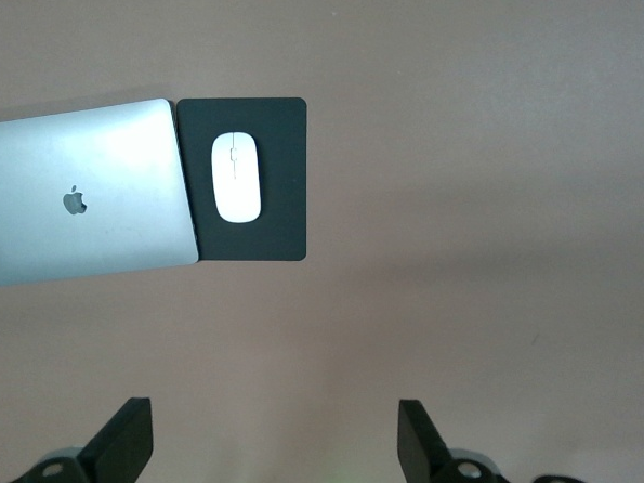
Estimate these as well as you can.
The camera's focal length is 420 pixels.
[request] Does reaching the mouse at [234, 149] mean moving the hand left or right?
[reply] Left.
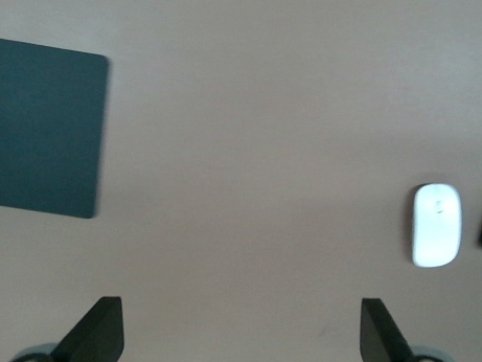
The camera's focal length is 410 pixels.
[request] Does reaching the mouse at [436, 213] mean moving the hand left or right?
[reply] Right.
